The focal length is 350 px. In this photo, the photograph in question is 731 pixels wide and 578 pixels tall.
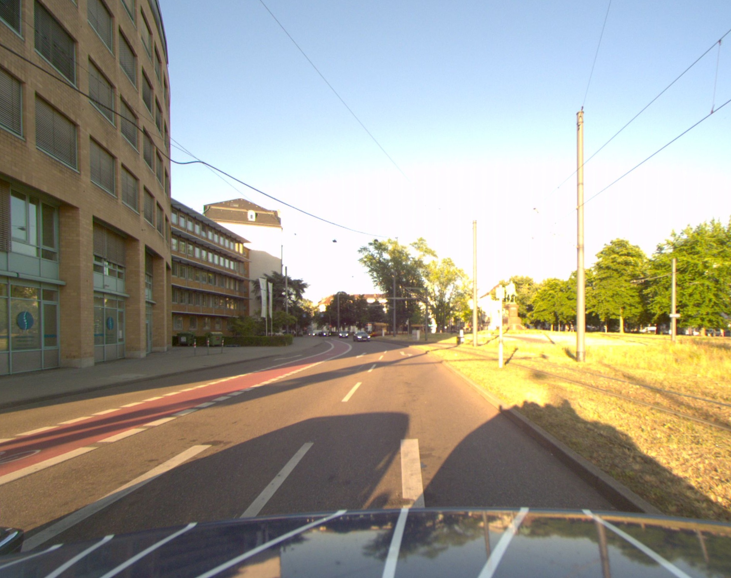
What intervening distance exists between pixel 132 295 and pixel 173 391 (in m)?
12.8

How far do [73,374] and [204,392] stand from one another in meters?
7.30

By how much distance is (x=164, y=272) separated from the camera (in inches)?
1101

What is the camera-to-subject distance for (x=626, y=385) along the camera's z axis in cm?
937

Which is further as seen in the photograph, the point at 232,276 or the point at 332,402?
the point at 232,276

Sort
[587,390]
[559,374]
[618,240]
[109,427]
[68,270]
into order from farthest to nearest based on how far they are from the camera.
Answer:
[618,240], [68,270], [559,374], [587,390], [109,427]

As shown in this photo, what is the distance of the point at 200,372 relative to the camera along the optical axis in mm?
16947

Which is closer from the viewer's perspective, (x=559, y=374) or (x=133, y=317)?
(x=559, y=374)

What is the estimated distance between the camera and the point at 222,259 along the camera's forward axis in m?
55.8

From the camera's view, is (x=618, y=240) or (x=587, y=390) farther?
(x=618, y=240)

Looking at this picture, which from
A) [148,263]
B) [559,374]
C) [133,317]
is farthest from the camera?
[148,263]

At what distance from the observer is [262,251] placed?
66.6m

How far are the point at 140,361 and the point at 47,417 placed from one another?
12.8 m

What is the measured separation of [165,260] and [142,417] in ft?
75.5

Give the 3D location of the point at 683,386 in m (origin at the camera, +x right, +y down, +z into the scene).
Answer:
(8.84, 2.67, 8.59)

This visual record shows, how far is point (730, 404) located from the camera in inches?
255

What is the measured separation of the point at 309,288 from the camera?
66.3m

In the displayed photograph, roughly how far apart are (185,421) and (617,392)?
401 inches

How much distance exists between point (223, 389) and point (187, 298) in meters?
39.1

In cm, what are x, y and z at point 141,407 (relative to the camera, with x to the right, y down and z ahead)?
(-532, 291, 897)

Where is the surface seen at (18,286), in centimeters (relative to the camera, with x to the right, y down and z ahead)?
(-1245, 6, 1456)

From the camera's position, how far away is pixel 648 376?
10542 mm

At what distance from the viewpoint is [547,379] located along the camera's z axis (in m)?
10.8
